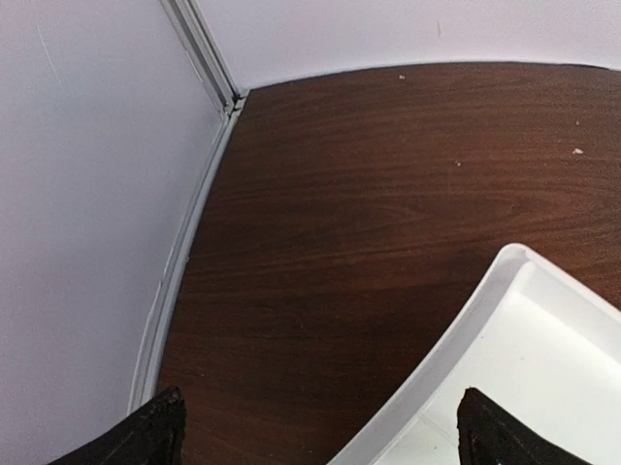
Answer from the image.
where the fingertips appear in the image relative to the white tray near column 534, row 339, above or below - Below.
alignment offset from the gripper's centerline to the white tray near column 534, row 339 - 12.9 cm right, then 3.5 cm down.
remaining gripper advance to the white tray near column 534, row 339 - 6.3 cm.
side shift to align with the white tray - 12.9 cm right.
